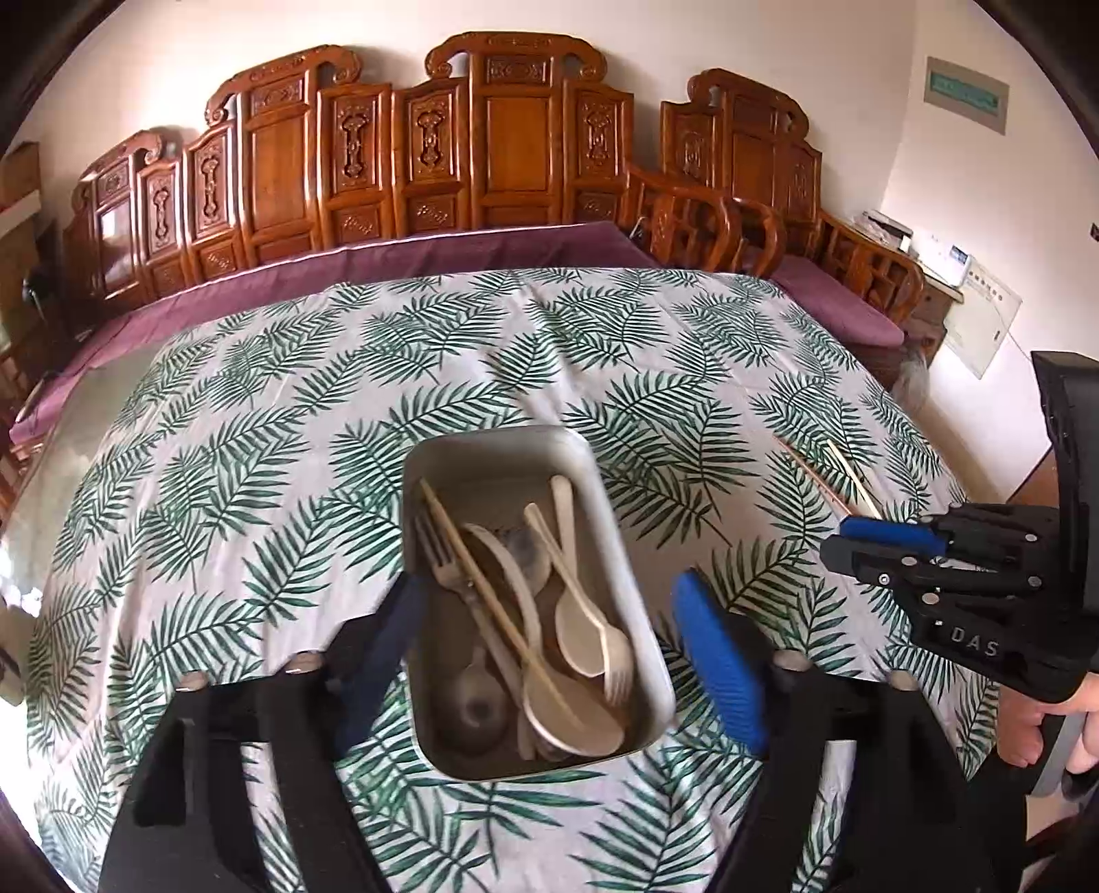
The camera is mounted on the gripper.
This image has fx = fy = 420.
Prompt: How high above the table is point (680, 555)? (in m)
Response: 0.000 m

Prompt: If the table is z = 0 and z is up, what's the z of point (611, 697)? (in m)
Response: 0.021 m

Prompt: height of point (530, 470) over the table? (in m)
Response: 0.016 m

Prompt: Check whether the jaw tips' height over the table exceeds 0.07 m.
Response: yes

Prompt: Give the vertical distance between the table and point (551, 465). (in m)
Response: 0.020 m

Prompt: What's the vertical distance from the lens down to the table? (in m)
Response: 0.250 m

